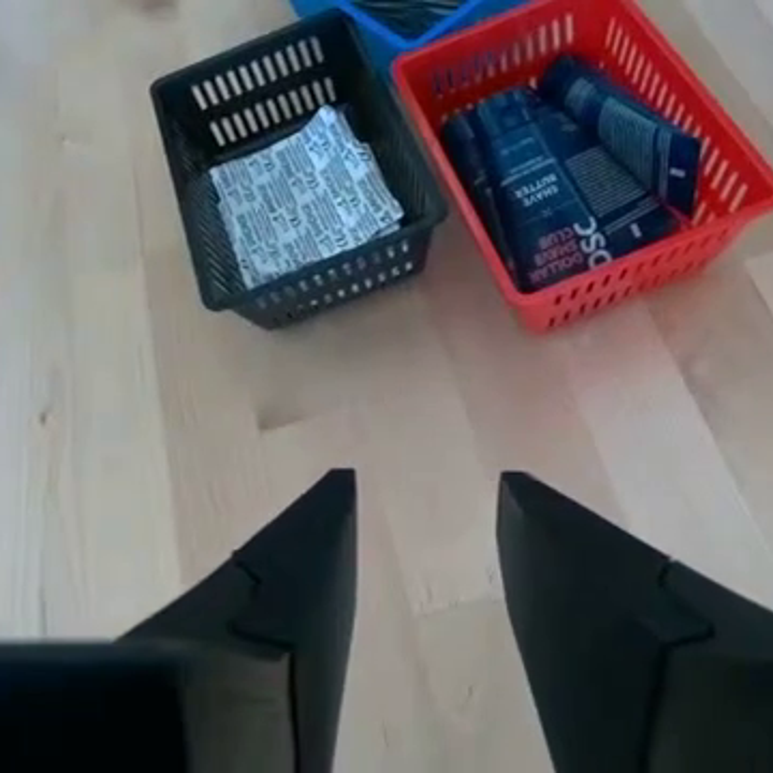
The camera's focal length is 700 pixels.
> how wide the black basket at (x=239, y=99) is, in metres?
0.113
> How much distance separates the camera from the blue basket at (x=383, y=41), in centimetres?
34.3
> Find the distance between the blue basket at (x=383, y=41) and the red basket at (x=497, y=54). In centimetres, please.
5.7
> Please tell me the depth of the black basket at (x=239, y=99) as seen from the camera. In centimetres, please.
38.1
